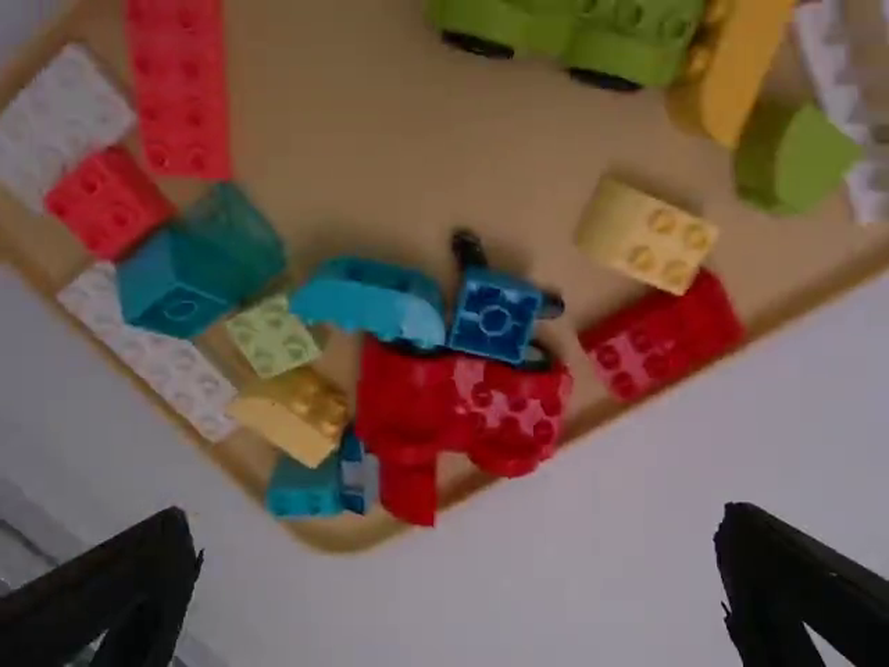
Would a ruler show the pale yellow block at 649,234 as wider than 0.01 m? Write 1 for yes and 0 for no. 1
Whats the length of the pale yellow block at 649,234 ~0.053 m
I want the one farther from the camera, the orange-yellow block at 735,67 or the red block at 663,338. the red block
Depth to the pale yellow block at 649,234, please. ~0.220 m
I'm wondering how far the pale yellow block at 649,234 is from the red block at 663,338. ~0.047 m
